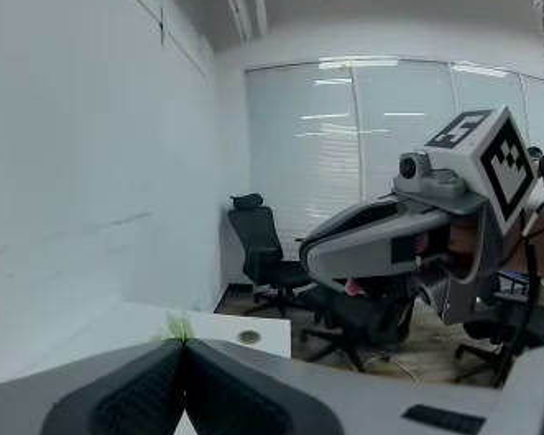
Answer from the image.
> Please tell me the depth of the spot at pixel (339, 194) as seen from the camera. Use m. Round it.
It's 2.41 m away.
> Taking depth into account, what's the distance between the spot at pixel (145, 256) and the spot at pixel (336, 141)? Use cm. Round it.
My estimate is 201 cm.
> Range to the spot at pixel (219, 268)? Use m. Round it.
Somewhere near 2.19 m.
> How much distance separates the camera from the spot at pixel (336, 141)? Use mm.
Roughly 2353 mm.
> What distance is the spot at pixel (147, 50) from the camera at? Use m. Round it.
I'd say 0.94 m.
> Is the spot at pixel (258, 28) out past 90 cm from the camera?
yes
